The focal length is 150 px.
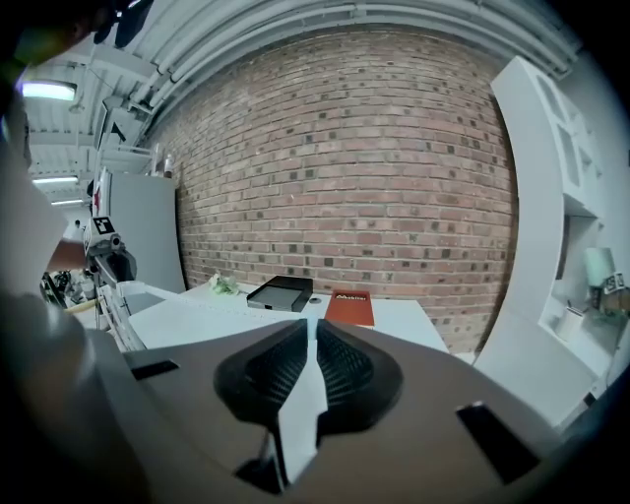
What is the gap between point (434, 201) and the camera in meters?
0.520

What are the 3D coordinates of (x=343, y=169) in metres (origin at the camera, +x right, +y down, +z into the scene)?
(0.119, -0.351, 0.602)

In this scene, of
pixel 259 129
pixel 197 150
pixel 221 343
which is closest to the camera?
pixel 221 343

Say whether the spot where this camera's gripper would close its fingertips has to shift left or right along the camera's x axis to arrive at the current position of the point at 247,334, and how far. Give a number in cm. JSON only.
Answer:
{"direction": "left", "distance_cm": 3.4}

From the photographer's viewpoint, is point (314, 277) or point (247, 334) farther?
point (314, 277)

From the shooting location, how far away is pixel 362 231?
2.068 feet

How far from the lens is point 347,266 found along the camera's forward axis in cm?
67.5

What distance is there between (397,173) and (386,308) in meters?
0.578

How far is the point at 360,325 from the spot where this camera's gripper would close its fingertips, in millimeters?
411

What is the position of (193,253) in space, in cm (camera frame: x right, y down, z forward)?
(-96.2, 3.2, 97.3)

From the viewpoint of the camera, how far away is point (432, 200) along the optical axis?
523mm

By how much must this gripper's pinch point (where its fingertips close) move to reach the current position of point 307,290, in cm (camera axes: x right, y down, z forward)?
(-3.0, 13.5, 54.8)

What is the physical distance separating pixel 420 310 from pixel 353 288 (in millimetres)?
316

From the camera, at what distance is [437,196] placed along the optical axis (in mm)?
513

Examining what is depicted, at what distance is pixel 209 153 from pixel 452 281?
63.62 inches

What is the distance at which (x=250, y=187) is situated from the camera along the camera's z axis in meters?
0.737

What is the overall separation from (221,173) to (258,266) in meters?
0.625

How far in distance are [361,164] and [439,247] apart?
1.645ft

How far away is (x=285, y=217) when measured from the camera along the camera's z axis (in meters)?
0.713

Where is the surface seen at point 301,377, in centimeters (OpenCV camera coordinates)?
(-3.4, 30.9, 29.2)

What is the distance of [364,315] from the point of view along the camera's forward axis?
48.7 cm

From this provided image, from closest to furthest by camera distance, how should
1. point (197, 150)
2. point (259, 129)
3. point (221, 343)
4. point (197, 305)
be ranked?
point (221, 343), point (197, 305), point (259, 129), point (197, 150)

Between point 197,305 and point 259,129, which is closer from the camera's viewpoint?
point 197,305

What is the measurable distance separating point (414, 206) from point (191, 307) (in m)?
1.101

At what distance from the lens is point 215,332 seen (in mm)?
424

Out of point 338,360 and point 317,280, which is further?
point 317,280

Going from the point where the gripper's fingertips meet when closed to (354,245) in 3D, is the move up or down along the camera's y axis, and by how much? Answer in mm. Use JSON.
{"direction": "up", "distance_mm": 70}
